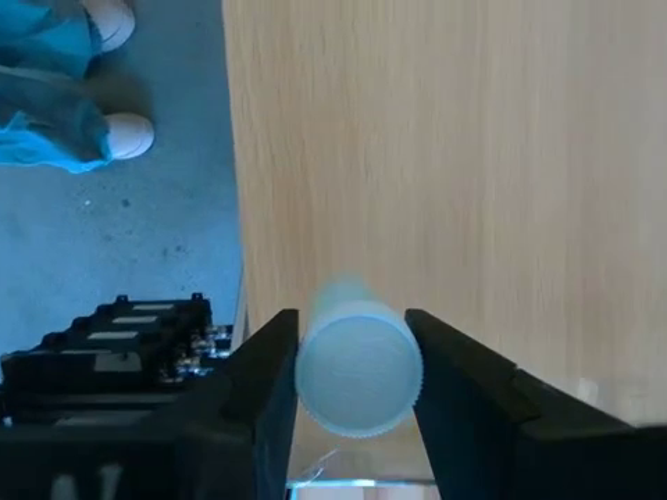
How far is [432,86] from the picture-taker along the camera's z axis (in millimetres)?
153

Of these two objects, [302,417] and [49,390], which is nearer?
[302,417]

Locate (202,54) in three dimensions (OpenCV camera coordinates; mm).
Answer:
(-326, -483, 1083)

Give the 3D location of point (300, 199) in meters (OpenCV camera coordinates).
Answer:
(-0.012, -0.019, 0.163)

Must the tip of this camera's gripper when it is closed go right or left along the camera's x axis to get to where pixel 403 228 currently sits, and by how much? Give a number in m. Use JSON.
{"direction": "right", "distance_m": 0.019}

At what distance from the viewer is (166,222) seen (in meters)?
1.173

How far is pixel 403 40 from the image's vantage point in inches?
5.95

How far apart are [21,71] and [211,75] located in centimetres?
45.0

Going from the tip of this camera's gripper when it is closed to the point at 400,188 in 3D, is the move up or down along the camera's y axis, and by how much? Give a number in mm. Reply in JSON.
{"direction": "up", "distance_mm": 40}

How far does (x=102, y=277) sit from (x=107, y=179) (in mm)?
273

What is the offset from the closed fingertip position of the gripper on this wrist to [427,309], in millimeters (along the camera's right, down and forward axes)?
(29, 4, 58)

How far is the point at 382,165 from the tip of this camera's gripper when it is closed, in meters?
0.069

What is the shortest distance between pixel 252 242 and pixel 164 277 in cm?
112.4

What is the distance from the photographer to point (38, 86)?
1006mm

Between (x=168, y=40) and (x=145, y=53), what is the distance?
70mm

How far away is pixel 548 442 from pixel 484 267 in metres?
0.113

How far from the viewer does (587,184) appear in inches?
6.16

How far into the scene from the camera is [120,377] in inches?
13.38

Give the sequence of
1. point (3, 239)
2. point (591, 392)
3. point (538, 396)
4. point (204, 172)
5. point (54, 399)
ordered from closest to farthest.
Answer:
1. point (538, 396)
2. point (591, 392)
3. point (54, 399)
4. point (204, 172)
5. point (3, 239)

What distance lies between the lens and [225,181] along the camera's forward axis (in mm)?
1138

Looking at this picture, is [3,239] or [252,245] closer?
[252,245]

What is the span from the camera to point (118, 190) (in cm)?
116.7

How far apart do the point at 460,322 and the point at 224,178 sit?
1044 mm

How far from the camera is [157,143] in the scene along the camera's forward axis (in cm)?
113.5

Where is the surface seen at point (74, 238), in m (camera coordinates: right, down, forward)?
(-0.721, -0.033, 1.205)

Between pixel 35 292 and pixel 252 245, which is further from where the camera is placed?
pixel 35 292

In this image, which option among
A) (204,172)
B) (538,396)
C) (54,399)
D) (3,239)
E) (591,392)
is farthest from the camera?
(3,239)
